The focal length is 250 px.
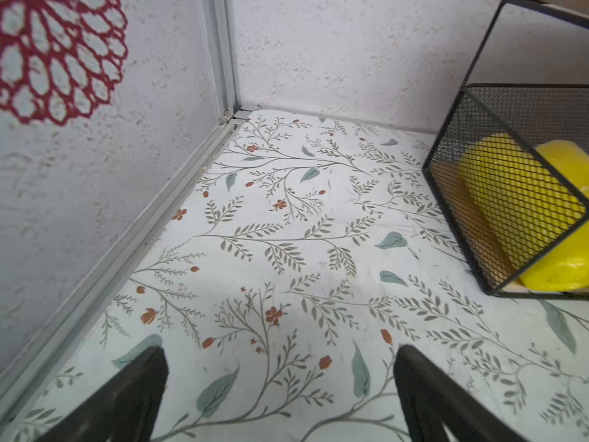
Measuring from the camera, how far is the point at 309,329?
0.18 meters

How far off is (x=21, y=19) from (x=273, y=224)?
24.4cm

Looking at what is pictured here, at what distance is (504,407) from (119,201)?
1.244ft

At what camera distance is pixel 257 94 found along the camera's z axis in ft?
1.41

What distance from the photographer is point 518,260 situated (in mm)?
183

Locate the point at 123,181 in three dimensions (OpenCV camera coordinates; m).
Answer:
(-0.203, -0.044, 0.286)

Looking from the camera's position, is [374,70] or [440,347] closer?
[440,347]

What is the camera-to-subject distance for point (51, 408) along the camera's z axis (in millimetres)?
147

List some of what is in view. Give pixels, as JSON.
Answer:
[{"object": "shelf", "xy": [524, 114]}]

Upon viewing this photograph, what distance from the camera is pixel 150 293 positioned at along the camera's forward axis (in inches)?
7.70

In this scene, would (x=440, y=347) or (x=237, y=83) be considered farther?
(x=237, y=83)

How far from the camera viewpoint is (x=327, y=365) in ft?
0.55

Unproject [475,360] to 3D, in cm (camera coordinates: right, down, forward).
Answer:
(12.2, 8.8, 17.2)

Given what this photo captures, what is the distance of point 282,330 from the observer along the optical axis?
18.1 cm

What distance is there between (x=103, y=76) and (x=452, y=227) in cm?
37.6

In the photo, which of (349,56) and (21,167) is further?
(349,56)

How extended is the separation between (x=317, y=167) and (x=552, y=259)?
21.5 cm

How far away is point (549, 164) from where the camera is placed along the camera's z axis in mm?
152
